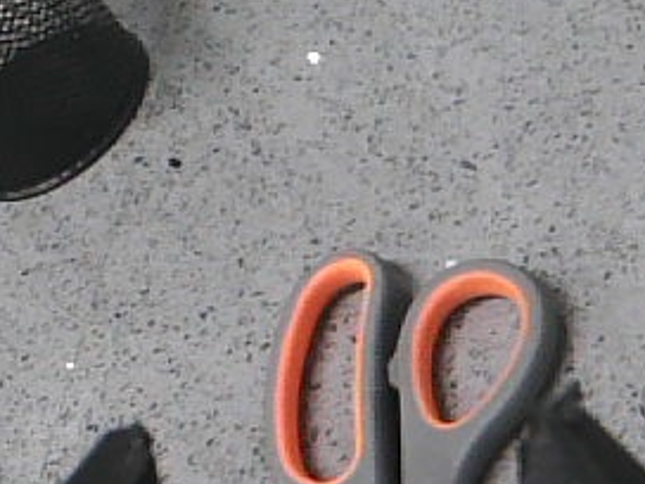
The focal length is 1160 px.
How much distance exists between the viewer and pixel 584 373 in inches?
11.04

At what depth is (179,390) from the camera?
1.088 feet

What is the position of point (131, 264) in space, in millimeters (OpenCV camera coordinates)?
(-60, 7, 368)

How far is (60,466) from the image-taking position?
1.098ft

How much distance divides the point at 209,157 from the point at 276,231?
0.148ft

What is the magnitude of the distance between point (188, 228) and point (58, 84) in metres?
0.073

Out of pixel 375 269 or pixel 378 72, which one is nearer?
pixel 375 269

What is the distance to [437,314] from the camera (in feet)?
0.978

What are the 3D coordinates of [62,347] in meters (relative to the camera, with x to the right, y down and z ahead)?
(-0.080, 0.032, 0.360)

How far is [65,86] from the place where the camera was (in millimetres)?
392

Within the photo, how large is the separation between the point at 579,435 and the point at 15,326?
29.5cm

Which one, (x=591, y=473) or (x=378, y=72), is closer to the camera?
(x=591, y=473)

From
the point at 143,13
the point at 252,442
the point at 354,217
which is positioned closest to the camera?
the point at 252,442

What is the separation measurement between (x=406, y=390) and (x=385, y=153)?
0.087m

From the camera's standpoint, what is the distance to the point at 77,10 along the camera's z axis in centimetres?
38.6

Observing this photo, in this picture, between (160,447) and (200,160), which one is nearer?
(160,447)

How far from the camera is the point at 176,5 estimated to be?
43.4cm

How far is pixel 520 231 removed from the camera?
31.0cm

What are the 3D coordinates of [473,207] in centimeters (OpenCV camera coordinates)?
(4.2, -1.0, 32.2)

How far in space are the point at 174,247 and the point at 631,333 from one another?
0.148m

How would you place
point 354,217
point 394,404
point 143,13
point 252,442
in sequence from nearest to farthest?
point 394,404 → point 252,442 → point 354,217 → point 143,13

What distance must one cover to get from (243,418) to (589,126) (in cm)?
12.4

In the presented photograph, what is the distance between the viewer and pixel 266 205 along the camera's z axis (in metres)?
0.357
